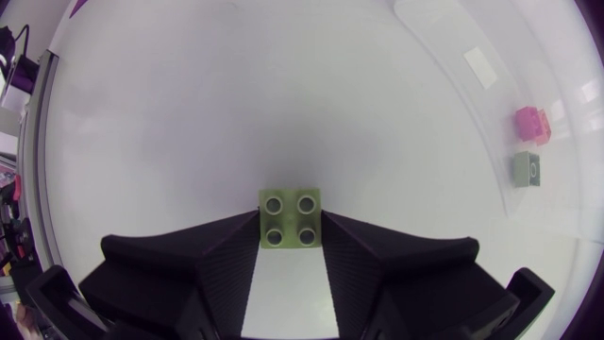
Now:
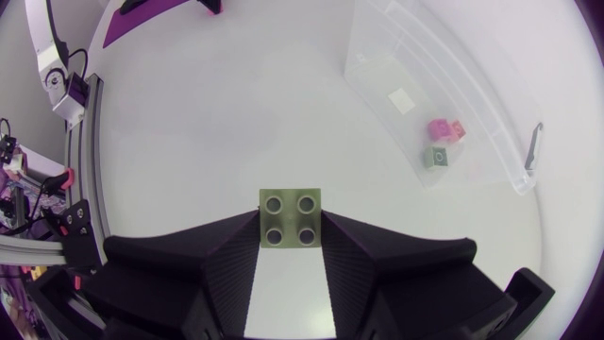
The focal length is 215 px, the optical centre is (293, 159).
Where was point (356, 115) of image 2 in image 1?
[422, 80]
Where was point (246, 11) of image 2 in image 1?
out of view
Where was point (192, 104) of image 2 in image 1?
[135, 64]
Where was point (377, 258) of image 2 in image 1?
on the gripper
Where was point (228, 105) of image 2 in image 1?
[185, 58]
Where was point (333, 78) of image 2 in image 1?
[377, 13]
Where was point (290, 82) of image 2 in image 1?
[299, 14]
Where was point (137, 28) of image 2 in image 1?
out of view
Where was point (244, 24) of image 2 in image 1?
out of view
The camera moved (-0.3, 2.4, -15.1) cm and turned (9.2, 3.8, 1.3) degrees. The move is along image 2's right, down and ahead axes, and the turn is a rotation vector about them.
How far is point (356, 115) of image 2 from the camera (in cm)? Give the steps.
In image 1: (422, 80)
Lens distortion: too large to triangulate
Depth ~ 30.2 cm
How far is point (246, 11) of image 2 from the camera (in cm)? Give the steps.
In image 1: out of view, so can't triangulate
Depth ~ 37.0 cm
